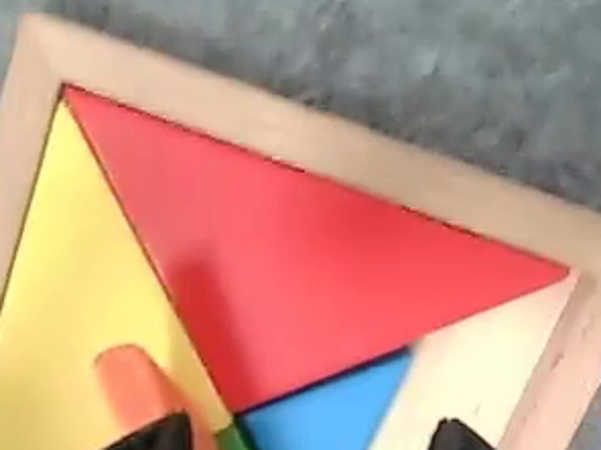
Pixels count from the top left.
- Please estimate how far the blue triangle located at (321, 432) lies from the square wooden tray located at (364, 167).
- Around 5.2 centimeters, point to point.
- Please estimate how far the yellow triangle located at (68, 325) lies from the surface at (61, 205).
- Around 2.3 centimeters, point to point.
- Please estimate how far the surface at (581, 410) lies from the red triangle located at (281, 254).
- Around 6.4 centimeters, point to point.
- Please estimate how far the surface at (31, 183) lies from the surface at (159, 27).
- Around 3.7 centimeters, point to point.
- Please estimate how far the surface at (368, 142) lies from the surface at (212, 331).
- Around 4.5 centimeters, point to point.
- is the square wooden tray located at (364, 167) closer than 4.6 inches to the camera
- no
